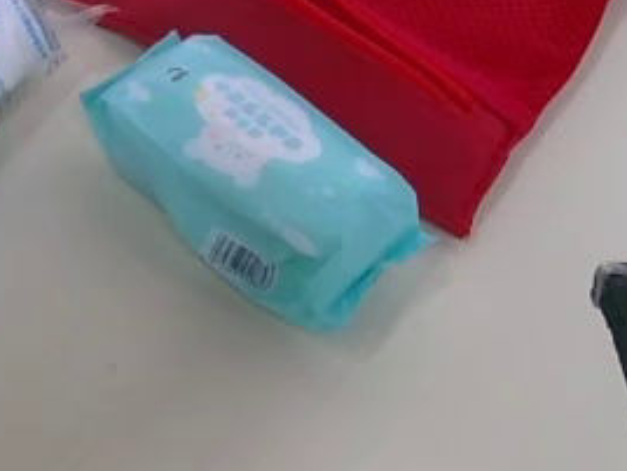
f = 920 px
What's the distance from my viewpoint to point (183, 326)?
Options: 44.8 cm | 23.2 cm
23.2 cm
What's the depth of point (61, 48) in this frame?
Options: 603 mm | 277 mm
277 mm
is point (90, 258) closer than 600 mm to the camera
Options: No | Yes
Yes
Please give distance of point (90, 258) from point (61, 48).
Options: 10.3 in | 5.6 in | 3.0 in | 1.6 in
3.0 in
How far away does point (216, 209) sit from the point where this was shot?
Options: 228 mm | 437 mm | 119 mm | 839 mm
228 mm
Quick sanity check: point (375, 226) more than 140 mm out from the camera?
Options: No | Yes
Yes
